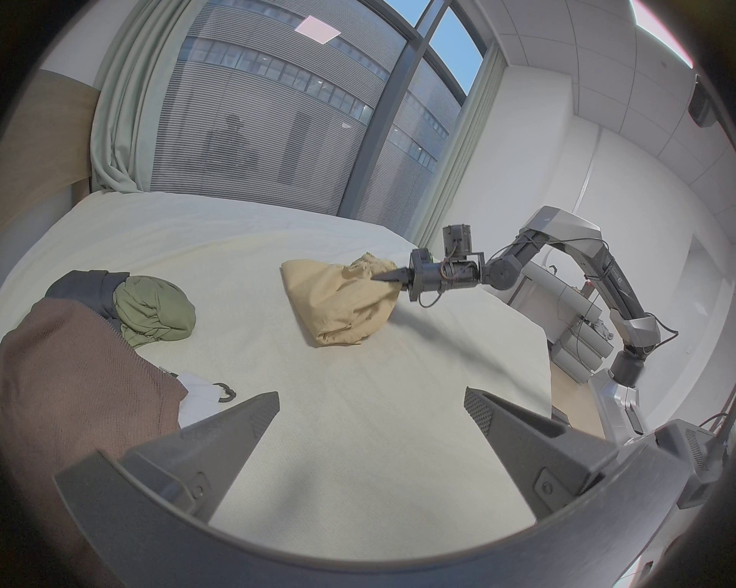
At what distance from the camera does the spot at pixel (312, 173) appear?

Around 119.4 centimetres.

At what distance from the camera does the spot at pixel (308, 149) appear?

Around 107.0 centimetres.

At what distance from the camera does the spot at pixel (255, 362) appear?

Around 22.4 centimetres.

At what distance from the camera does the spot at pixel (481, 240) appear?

Around 181.6 centimetres.

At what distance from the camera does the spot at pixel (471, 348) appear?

Around 43.9 centimetres.

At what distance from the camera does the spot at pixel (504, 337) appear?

Around 57.9 centimetres.

